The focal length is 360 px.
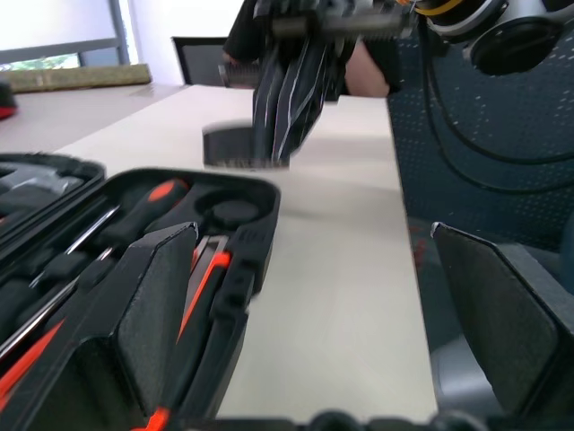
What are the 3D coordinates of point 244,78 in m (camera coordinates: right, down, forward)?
(-0.025, -0.081, 0.207)

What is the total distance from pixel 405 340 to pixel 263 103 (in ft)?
0.476

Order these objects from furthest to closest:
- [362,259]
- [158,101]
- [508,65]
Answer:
[158,101] → [508,65] → [362,259]

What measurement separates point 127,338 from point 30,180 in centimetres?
27.8

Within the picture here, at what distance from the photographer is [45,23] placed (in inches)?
36.37

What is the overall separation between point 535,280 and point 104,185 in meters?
0.278

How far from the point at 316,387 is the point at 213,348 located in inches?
1.98

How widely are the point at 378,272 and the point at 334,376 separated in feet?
0.284

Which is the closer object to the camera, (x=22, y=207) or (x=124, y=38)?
(x=22, y=207)

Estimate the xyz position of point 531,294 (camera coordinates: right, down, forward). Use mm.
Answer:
(46, 15, 66)

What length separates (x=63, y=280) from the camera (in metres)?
0.190

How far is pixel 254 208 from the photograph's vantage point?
264 mm

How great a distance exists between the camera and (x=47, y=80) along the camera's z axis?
0.631 metres

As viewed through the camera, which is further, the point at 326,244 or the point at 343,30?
the point at 326,244

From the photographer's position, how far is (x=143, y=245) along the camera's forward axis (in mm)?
79

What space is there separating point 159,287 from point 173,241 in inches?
0.59

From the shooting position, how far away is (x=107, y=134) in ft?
1.427

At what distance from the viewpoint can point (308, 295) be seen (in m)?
0.214

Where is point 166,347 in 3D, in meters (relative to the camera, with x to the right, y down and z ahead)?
(-0.027, 0.029, 0.079)

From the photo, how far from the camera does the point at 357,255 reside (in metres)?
0.250

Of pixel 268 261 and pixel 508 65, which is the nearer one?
pixel 268 261

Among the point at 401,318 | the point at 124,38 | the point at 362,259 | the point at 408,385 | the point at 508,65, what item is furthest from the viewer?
the point at 124,38

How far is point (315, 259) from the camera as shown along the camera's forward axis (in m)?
0.244
